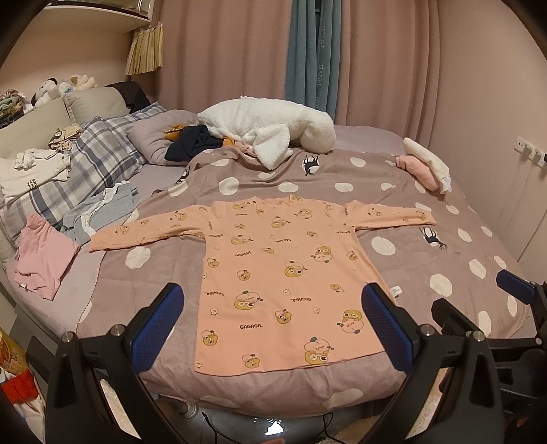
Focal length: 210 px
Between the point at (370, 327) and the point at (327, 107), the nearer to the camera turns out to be the point at (370, 327).
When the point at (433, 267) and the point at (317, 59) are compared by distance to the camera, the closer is the point at (433, 267).
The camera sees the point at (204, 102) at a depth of 136 cm.
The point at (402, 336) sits 6 cm from the camera.
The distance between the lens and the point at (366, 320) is 30 cm.
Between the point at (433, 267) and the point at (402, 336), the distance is 48 cm.
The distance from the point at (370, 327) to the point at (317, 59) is 156 cm.
